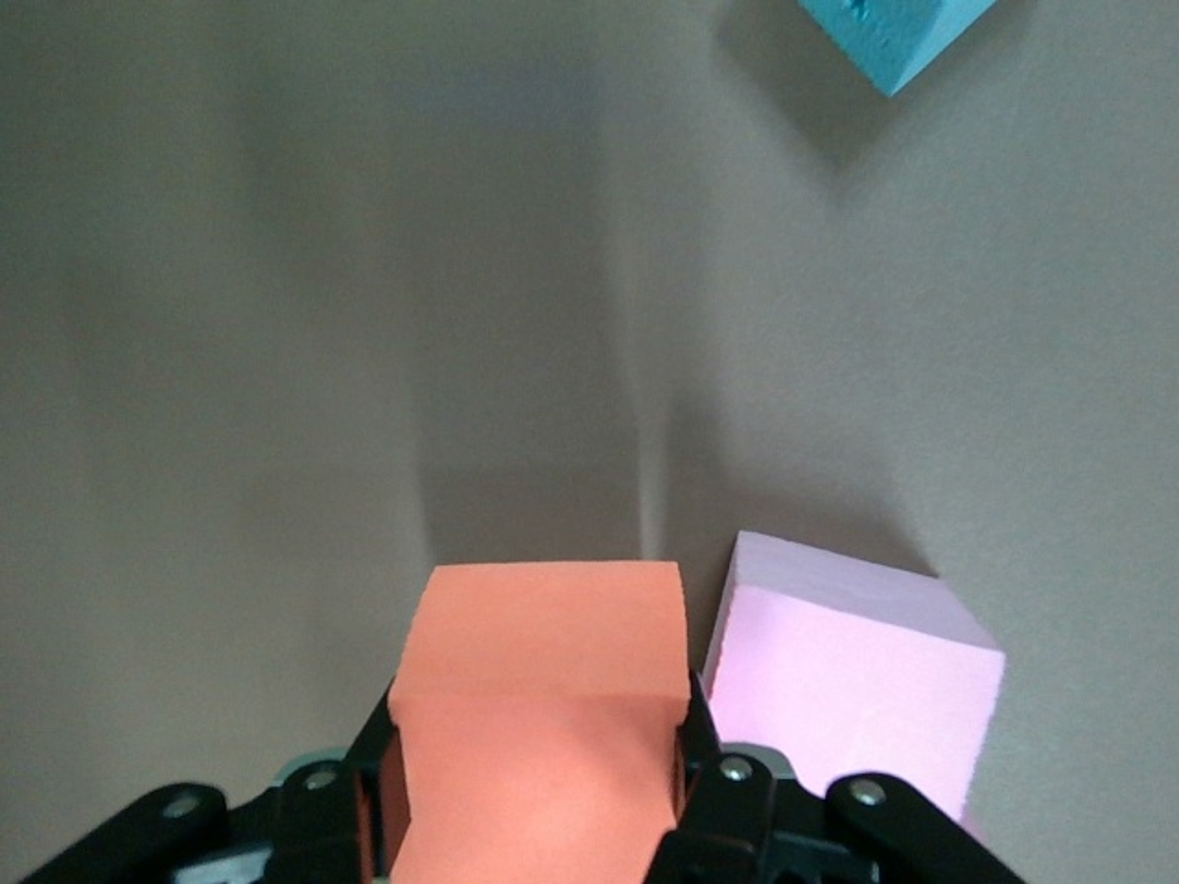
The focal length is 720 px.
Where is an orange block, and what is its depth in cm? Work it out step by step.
Position in the image: (538, 698)
Endpoints: (396, 722), (678, 722)
Size in the image = 678 - 396 = 282 px
Physical size: about 5.2 cm
Depth = focal length * physical size / size in the image = 720 * 5.2 / 282 = 13.3 cm
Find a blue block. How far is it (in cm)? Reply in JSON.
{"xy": [890, 37], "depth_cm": 18.0}
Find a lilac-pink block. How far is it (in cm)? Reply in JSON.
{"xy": [850, 663], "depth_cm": 16.4}
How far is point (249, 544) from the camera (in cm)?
26.0
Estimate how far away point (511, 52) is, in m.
0.23
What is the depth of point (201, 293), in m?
0.25
